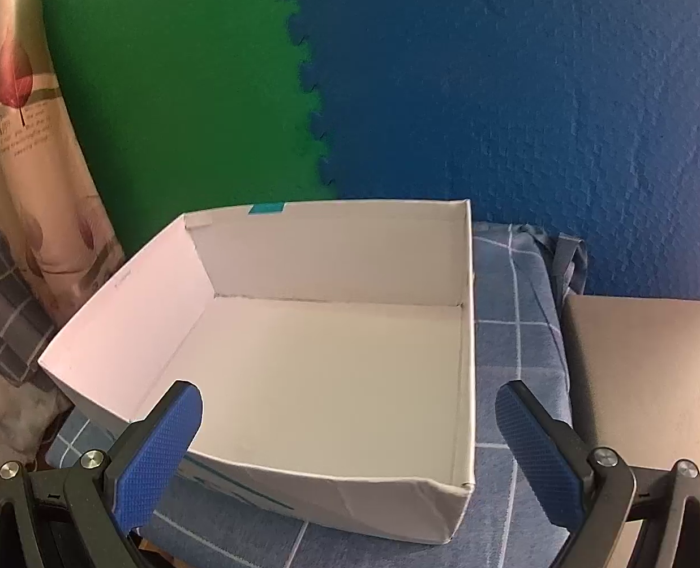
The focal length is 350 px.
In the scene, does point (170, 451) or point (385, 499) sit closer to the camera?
point (170, 451)

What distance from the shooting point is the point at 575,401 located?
0.268 meters

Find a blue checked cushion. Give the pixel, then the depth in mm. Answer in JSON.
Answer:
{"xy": [515, 328], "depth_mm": 298}

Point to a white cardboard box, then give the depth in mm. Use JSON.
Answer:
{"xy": [136, 294], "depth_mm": 286}

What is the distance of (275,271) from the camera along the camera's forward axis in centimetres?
36.0

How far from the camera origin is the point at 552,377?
24.7 cm

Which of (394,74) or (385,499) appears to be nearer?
(385,499)

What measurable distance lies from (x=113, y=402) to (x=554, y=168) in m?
0.570

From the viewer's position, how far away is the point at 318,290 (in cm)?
35.9

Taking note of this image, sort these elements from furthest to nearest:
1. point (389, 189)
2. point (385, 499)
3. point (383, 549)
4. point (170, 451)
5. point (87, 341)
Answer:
1. point (389, 189)
2. point (87, 341)
3. point (383, 549)
4. point (385, 499)
5. point (170, 451)

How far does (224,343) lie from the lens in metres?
0.337

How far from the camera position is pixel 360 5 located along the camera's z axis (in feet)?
1.081

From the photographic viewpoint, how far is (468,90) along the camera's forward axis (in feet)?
1.214

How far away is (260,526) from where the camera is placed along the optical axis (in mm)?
189

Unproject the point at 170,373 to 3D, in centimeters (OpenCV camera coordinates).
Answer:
(-18.3, 9.1, 31.4)

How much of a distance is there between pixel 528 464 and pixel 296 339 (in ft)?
0.881

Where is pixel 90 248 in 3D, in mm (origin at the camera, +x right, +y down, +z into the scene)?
(-532, -73, 571)

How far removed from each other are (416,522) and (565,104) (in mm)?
460

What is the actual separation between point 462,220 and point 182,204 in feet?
1.762
